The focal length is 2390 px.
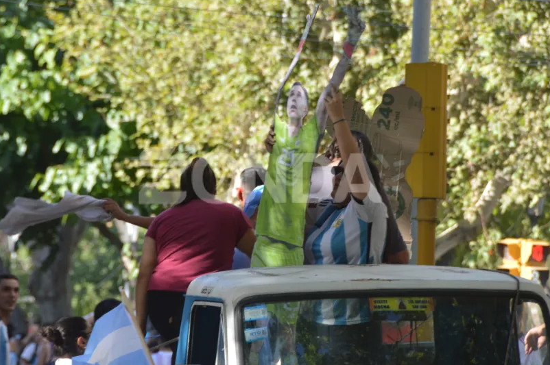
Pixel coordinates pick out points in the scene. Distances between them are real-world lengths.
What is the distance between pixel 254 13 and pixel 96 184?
15.0ft

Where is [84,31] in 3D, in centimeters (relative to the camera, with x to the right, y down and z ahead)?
(-302, -239, 3769)

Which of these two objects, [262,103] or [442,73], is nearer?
[442,73]

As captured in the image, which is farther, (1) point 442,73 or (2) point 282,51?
(2) point 282,51

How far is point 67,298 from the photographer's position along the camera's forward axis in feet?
149

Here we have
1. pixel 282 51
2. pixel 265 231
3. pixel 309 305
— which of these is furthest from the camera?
pixel 282 51

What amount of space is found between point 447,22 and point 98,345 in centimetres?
2275

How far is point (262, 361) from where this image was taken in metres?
9.20

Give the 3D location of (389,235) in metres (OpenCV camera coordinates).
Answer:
(0.56, 0.26, 11.61)

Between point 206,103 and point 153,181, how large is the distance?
1.85m

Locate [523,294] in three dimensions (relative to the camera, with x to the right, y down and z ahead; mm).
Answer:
(996, 451, 9571)

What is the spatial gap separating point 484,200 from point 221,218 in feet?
78.8

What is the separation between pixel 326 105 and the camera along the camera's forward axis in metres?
11.8

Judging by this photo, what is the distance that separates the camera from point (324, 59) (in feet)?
111

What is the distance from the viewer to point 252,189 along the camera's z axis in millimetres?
15101

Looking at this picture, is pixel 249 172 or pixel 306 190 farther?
pixel 249 172

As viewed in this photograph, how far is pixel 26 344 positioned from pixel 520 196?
284 inches

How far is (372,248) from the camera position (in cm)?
1120

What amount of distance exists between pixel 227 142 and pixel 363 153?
2322 cm

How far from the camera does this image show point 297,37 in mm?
33714

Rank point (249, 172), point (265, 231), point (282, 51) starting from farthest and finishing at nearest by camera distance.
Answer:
point (282, 51) > point (249, 172) > point (265, 231)

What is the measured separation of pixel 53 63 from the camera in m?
38.8

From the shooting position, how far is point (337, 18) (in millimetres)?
32998
